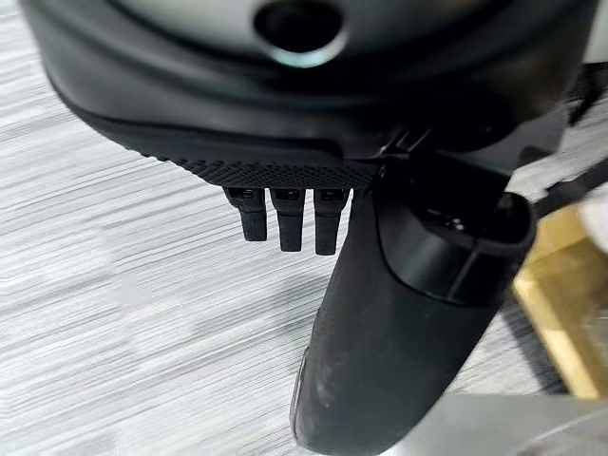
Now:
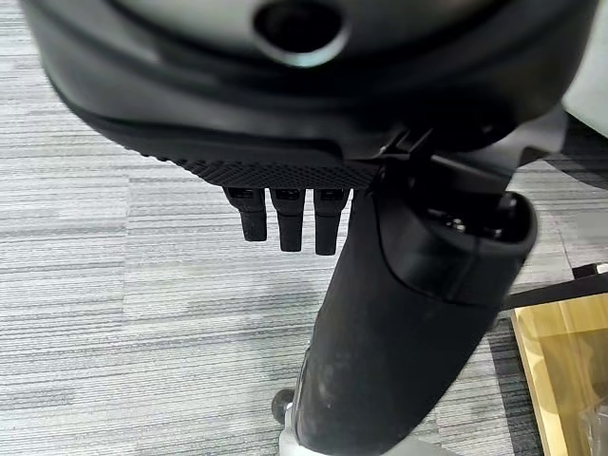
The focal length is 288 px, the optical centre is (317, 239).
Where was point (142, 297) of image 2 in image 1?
[148, 332]
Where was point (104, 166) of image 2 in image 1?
[75, 219]
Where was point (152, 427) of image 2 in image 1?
[192, 448]
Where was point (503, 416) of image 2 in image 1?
[516, 346]
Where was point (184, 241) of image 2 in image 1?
[172, 269]
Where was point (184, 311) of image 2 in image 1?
[191, 334]
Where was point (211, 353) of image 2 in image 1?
[227, 366]
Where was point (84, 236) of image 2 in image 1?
[75, 291]
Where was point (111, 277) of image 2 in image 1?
[113, 322]
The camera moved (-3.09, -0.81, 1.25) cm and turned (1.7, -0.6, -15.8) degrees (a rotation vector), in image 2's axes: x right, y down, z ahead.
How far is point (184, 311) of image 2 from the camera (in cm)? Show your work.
Match in image 1: (191, 334)
Lens distortion: small
Without the rotation = (191, 334) rotated by (-1.7, 0.6, 15.8) degrees = (171, 305)
Parallax in x = 171 − 184 = -13 px
Pixels from centre = 171 − 317 = -146 px
Depth = (focal length × move right − pixels from centre × move ahead) / parallax = (288 × (-3.09) − (-146) × 1.25) / (-13) = (-889.92 − (-182.5)) / (-13) = -707.42 / (-13) = 54.4 cm
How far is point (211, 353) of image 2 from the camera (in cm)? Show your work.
Match in image 1: (227, 366)
Lens distortion: small
Without the rotation = (227, 366) rotated by (-1.7, 0.6, 15.8) degrees = (197, 346)
Parallax in x = 197 − 211 = -14 px
Pixels from centre = 197 − 317 = -120 px
Depth = (focal length × move right − pixels from centre × move ahead) / parallax = (288 × (-3.09) − (-120) × 1.25) / (-14) = (-889.92 − (-150)) / (-14) = -739.92 / (-14) = 52.9 cm
